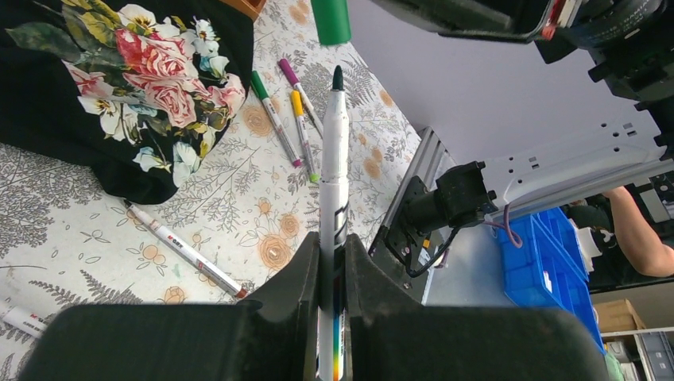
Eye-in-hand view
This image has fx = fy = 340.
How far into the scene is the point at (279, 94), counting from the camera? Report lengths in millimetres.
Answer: Looks like 489 millimetres.
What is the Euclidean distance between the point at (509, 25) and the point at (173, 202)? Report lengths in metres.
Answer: I get 0.304 metres.
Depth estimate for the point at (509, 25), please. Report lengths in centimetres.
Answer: The point at (509, 25) sits about 12.4 centimetres away.
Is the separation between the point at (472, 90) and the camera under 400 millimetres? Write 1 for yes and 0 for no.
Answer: 0
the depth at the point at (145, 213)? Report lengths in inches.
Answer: 11.5 inches.
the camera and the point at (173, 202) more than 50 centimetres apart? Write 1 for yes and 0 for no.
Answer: 0
